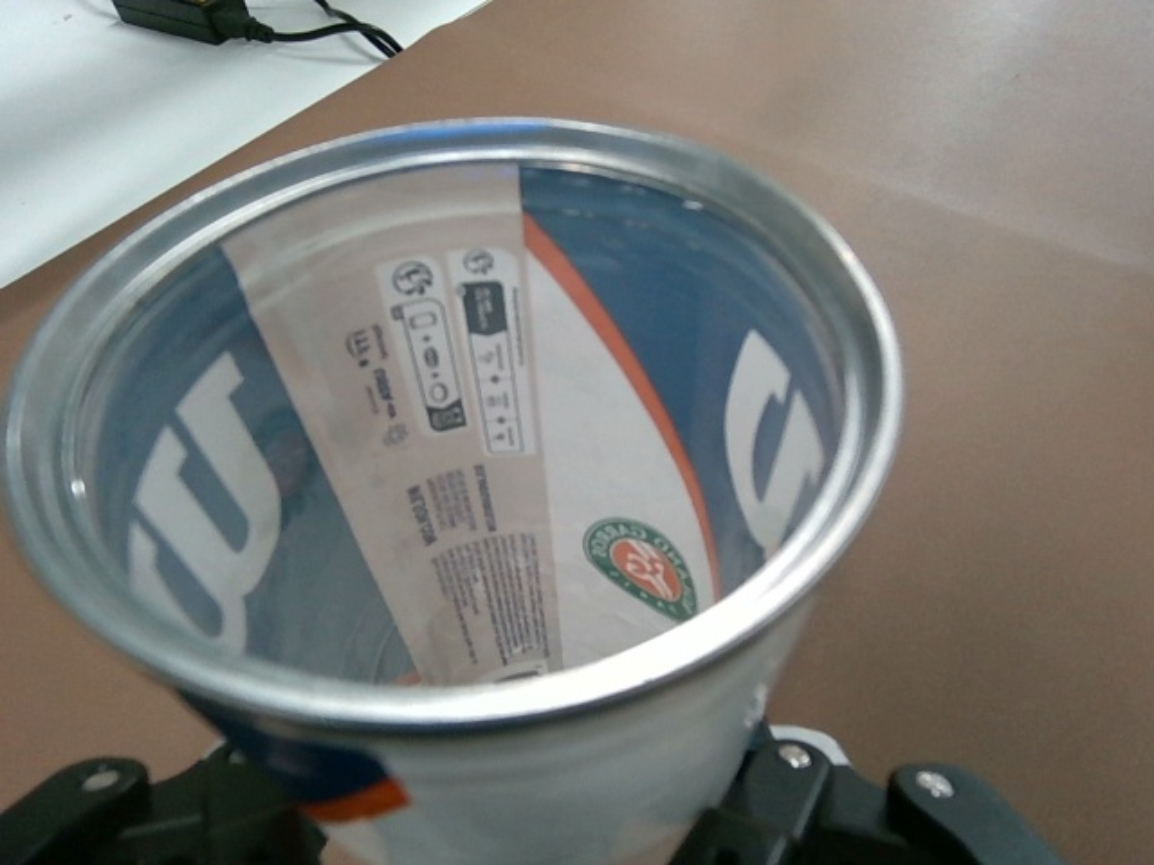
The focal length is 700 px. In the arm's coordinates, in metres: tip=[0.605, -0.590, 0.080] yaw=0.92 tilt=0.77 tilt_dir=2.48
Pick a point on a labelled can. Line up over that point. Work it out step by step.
Labelled can: pixel (458, 449)
Spot straight below the gripper: (552, 782)
Error right in the image ≈ -0.017 m
Error up in the image ≈ 0.046 m
Image right, in the arm's axes = (cos(yaw), sin(yaw)) = (cos(0.92), sin(0.92)) = (0.606, 0.796)
Image up, in the arm's axes = (-sin(yaw), cos(yaw)) = (-0.796, 0.606)
Move = error right * image right + error up * image up = -0.017 * (0.606, 0.796) + 0.046 * (-0.796, 0.606) = (-0.047, 0.014) m
Target = tip + move = (0.605, -0.590) + (-0.047, 0.014) = (0.558, -0.576) m
Distance to move = sqrt((-0.047)^2 + 0.014^2) = 0.049 m
Lined up already (within 0.02 m)? 0.049 >= 0.02, so no
